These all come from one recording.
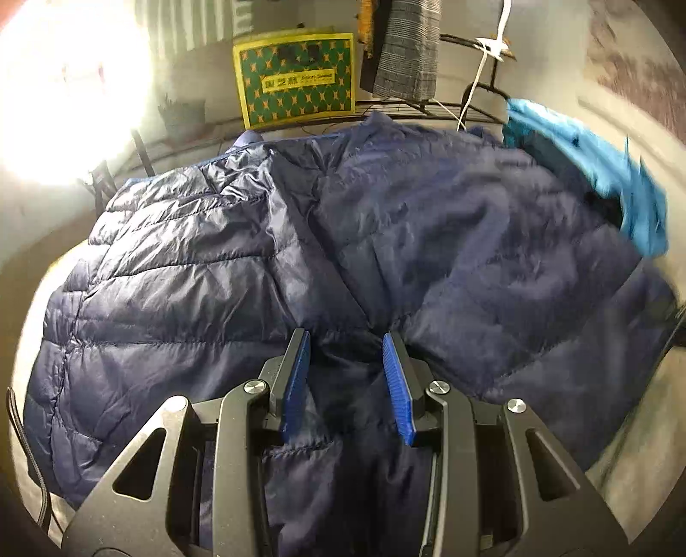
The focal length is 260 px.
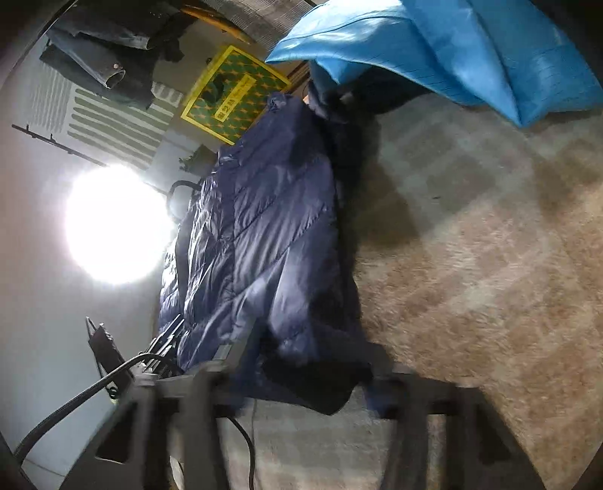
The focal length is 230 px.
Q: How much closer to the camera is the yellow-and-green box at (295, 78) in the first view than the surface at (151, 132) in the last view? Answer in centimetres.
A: 13.1 cm
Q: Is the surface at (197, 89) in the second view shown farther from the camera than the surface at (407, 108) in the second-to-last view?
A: nope
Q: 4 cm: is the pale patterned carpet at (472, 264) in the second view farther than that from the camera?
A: yep
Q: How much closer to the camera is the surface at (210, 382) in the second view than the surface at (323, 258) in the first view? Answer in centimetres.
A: 8.5 cm
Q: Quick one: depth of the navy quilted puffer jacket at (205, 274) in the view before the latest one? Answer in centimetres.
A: approximately 14.2 cm
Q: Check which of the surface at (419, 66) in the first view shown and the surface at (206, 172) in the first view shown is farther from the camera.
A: the surface at (419, 66) in the first view shown
